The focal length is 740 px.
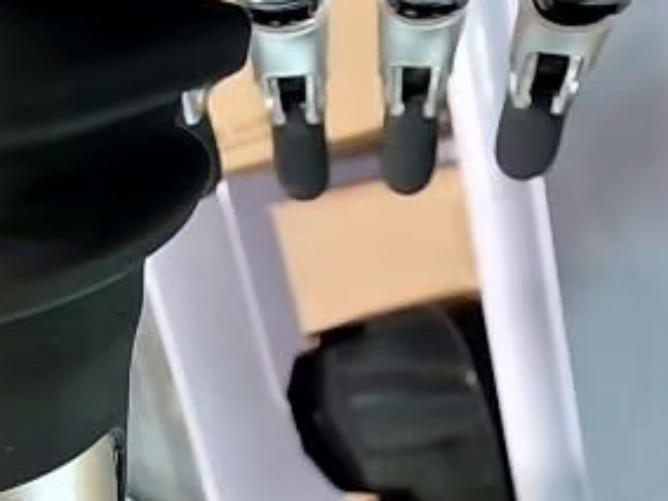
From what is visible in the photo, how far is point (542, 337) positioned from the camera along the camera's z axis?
0.306 m

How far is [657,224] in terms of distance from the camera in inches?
14.92

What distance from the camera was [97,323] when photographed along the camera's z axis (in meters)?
0.075

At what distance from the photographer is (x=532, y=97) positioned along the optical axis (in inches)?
6.04

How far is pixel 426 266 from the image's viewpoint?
1.552 feet

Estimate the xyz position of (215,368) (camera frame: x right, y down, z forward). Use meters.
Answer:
(-0.096, 0.096, 0.596)

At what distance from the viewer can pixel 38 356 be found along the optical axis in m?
0.072

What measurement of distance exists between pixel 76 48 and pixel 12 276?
0.061 feet

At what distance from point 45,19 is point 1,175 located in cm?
1.2

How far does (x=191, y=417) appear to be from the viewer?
1.937 feet

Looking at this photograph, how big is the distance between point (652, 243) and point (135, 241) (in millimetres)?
359

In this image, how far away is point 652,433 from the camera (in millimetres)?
371

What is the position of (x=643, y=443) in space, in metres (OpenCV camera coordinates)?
(0.158, 0.099, 0.364)

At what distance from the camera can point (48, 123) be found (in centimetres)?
5.6

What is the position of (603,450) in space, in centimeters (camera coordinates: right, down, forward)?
(12.6, 9.4, 33.4)
